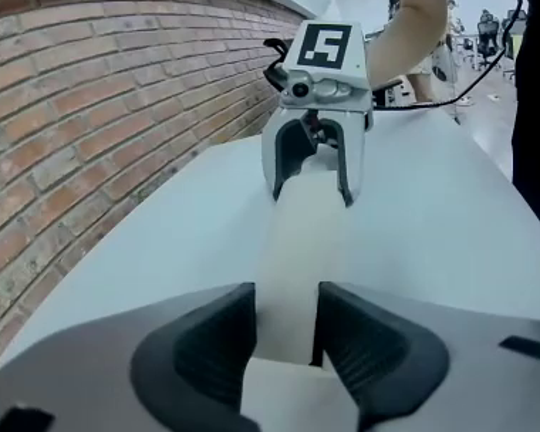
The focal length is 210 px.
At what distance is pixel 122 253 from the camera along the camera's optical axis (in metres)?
0.310

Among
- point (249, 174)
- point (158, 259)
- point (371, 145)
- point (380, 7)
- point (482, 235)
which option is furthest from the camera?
point (380, 7)

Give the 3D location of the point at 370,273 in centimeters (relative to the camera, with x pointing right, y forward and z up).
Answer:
(7.3, 14.7, -4.4)

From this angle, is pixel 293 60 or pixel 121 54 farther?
pixel 121 54

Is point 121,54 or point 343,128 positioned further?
point 121,54

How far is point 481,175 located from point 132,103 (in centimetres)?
75.9

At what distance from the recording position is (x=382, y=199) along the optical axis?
0.203m

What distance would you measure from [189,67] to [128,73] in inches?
10.46

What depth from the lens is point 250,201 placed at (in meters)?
0.299

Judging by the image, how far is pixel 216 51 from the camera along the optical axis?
772 mm

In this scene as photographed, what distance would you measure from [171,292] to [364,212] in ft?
0.693

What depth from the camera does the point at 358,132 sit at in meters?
0.192

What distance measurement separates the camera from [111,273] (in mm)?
277

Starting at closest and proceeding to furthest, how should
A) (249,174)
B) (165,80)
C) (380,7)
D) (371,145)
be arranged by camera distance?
(371,145) < (249,174) < (165,80) < (380,7)

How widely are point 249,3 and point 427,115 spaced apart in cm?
137.9

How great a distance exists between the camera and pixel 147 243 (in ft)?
1.008

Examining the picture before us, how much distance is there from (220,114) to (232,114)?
3.22 inches

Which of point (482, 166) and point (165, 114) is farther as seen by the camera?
point (165, 114)

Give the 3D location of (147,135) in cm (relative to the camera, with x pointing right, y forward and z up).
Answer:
(-36.6, 55.6, 22.4)

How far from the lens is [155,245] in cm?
29.7

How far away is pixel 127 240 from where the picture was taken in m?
0.339

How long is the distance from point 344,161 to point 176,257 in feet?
0.727

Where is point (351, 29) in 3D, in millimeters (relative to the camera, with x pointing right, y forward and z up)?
(81, 155, 188)
